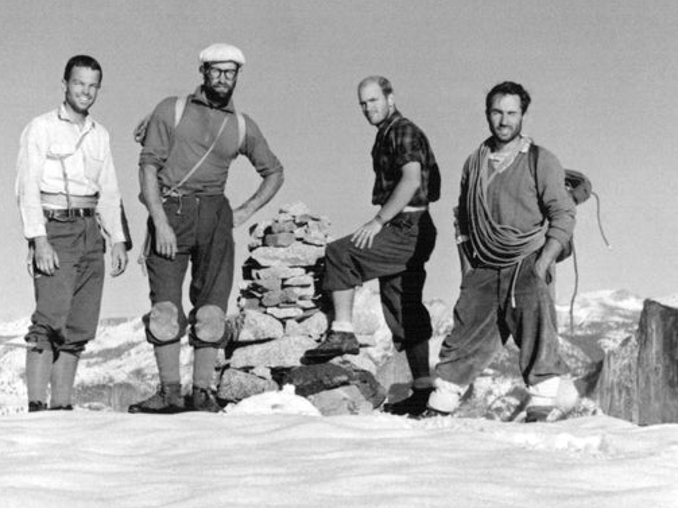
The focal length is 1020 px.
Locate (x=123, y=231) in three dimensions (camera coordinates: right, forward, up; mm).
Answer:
(-1410, 6627, 149)

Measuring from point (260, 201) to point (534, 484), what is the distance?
4095 millimetres

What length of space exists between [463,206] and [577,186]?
0.79 meters

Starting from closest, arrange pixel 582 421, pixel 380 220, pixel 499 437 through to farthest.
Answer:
pixel 499 437
pixel 582 421
pixel 380 220

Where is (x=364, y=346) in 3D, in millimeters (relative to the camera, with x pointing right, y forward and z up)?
(217, 8720, -791)

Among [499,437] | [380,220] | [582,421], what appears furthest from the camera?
[380,220]

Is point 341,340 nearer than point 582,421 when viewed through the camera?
No

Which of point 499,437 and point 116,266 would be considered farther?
point 116,266

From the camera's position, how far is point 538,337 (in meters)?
6.33

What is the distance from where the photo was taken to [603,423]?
18.6ft

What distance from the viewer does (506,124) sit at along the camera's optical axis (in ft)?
21.2

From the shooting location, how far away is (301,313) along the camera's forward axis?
8904mm

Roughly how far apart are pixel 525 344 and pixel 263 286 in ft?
10.5

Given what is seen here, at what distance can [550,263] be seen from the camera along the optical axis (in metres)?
6.39

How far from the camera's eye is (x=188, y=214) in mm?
6770

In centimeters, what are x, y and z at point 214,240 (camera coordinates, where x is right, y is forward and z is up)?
(-83, 683, 9)

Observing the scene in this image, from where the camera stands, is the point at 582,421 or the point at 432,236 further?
the point at 432,236

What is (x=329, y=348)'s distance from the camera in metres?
7.55

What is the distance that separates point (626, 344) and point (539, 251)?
11.1m

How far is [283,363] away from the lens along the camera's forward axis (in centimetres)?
856

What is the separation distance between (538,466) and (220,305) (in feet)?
11.4

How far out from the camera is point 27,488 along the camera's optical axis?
3334mm

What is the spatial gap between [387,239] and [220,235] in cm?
115
